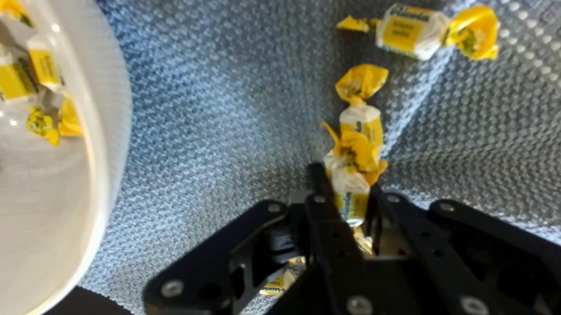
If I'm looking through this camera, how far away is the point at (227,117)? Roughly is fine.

0.15 meters

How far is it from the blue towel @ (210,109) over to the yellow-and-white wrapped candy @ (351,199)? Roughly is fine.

0.08 meters

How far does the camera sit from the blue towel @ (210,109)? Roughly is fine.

0.15 meters

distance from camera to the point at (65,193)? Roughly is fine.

0.15 meters

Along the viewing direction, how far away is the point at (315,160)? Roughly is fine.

0.16 meters

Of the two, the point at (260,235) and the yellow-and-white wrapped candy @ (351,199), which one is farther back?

The yellow-and-white wrapped candy @ (351,199)

